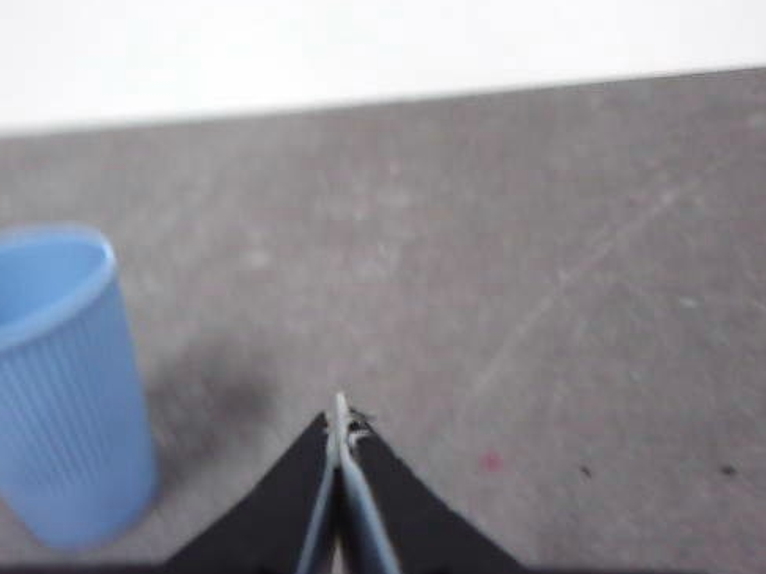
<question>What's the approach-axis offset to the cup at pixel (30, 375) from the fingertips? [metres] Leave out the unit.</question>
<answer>0.094</answer>
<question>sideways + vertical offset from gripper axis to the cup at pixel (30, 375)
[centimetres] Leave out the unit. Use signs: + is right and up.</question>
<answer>(-10.2, -3.8)</answer>
